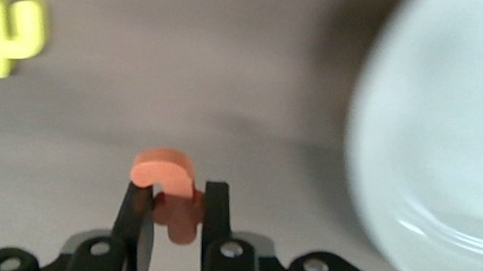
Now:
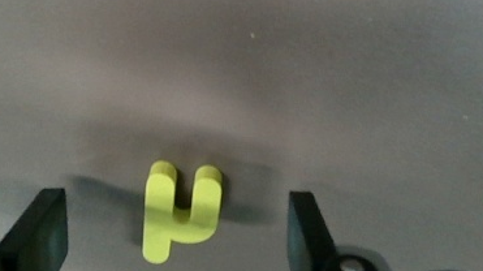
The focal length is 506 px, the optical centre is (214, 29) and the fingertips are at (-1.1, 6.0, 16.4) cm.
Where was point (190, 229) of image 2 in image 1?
[20, 48]
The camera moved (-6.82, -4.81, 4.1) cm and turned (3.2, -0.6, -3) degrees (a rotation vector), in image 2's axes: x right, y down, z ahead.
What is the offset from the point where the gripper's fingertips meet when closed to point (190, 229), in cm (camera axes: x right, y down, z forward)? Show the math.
Match in image 1: (20, 48)
Lens distortion: small
Without the rotation = (20, 48) rotated by (-3.2, 0.6, 3) degrees = (24, 66)
Disparity in x = 24 - 190 = -166 px
Pixels from centre = 24 - 214 = -190 px
Depth = (focal length * move right - pixels from centre * move ahead) / disparity = (506 * (-6.82) - (-190) * 4.1) / (-166) = (-3450.92 - (-779)) / (-166) = -2671.92 / (-166) = 16.1 cm
Right of the camera = (x - centre x) * depth / focal length = (190 - 214) * 16.1 / 506 = -0.8 cm
Down from the camera = (y - centre y) * depth / focal length = (229 - 29) * 16.1 / 506 = 6.4 cm
Offset = (right, down, depth) - fingertips = (-0.8, 6.4, 16.1) - (-1.1, 6.0, 16.4) = (0.3, 0.4, -0.3) cm
Between the fingers? yes
